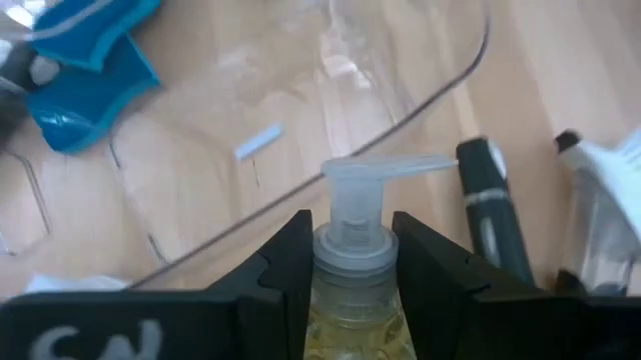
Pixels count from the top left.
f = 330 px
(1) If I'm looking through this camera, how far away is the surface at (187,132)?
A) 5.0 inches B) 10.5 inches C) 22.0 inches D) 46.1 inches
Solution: B) 10.5 inches
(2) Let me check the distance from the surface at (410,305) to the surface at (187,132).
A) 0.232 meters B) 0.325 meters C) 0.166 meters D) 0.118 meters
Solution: A) 0.232 meters
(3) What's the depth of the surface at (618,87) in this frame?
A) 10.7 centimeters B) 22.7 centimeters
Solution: B) 22.7 centimeters
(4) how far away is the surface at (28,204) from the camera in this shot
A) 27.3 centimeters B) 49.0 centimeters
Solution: A) 27.3 centimeters
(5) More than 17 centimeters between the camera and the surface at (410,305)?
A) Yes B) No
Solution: B) No
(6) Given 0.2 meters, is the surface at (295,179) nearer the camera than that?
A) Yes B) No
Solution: B) No
